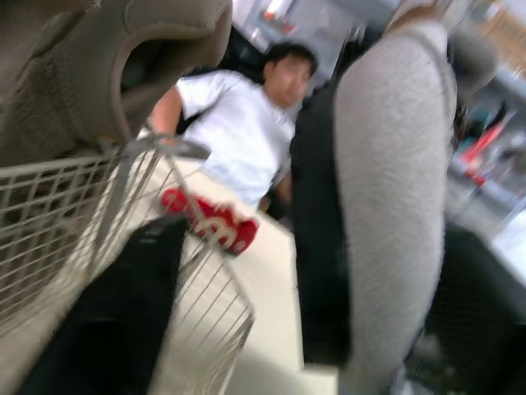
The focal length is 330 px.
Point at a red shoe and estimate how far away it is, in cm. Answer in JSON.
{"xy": [236, 230], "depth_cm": 49.2}
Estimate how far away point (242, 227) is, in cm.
50.3
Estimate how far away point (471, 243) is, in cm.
6.4
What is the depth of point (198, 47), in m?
0.15
